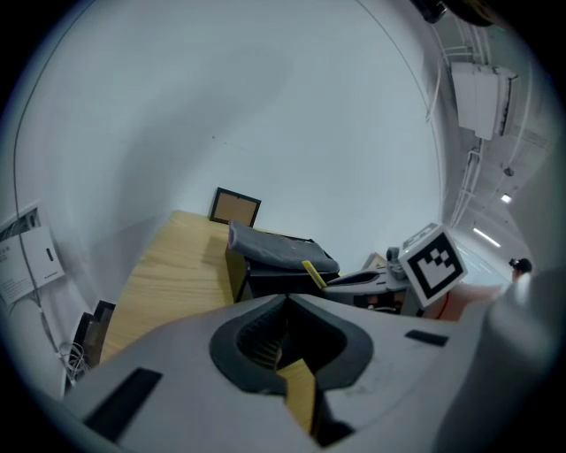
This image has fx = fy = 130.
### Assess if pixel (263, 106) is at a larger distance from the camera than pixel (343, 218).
No.

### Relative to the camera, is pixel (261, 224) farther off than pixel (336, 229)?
No.

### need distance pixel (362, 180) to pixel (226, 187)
About 633 mm.

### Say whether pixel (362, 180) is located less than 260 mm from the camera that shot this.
No.

